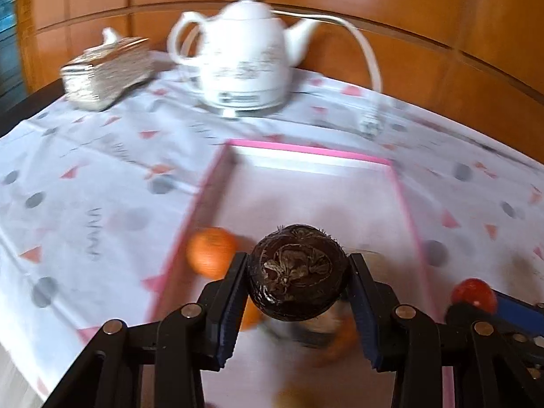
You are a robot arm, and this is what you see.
How wide must the gripper open to fit around the dark brown hairy fruit at (297, 279)? Close to 0.040 m.
checking depth order, the white kettle at (249, 65) or the pink-rimmed tray at (313, 150) nearer the camera? The pink-rimmed tray, I think.
I want the one farther from the camera, the dark brown hairy fruit at (297, 279) or the woven box at (107, 81). That's the woven box.
How far is it from the dark brown hairy fruit at (297, 279) over to the pink-rimmed tray at (313, 150)? It's about 0.211 m.
